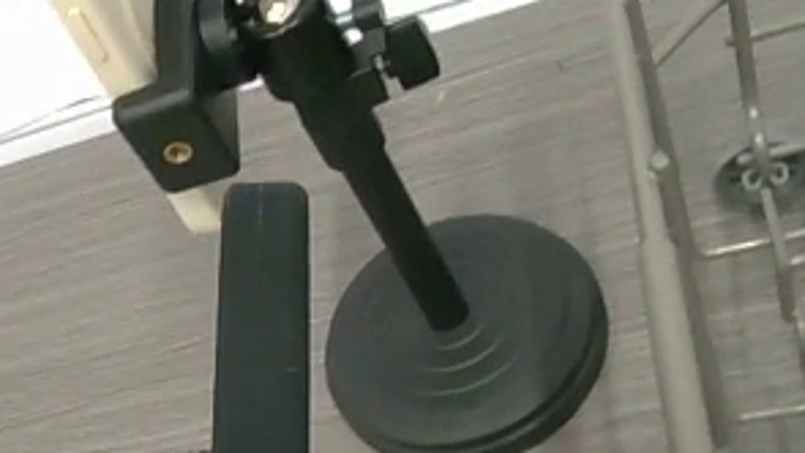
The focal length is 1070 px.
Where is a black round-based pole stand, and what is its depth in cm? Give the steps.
Location: (443, 399)
Opposite edges: (338, 408), (597, 279)
Apparent span = sqrt((597 - 338)**2 + (408 - 279)**2) = 289 px
Real span ~ 11.0 cm
Distance = focal length * real span / apparent span = 1070 * 11.0 / 289 = 40.7 cm
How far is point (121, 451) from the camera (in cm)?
47.3
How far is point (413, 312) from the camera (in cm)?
42.0
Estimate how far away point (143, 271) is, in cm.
52.9
